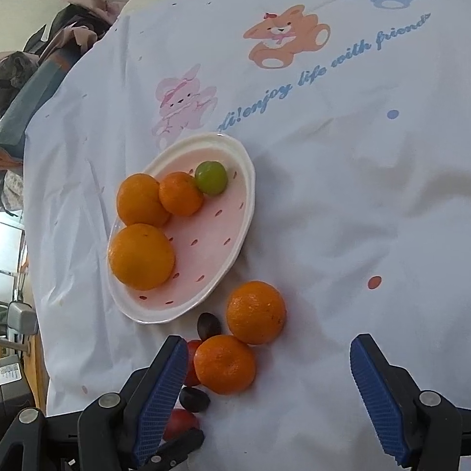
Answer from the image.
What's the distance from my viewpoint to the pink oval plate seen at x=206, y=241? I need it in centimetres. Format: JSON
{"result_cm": 27.5}
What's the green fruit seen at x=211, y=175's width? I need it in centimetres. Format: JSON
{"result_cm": 3.1}
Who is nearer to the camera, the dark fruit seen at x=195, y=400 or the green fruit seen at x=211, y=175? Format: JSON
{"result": "dark fruit"}
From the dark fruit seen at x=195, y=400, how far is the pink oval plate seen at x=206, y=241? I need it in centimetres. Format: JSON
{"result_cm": 14.2}
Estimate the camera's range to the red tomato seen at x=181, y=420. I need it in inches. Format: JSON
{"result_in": 8.0}
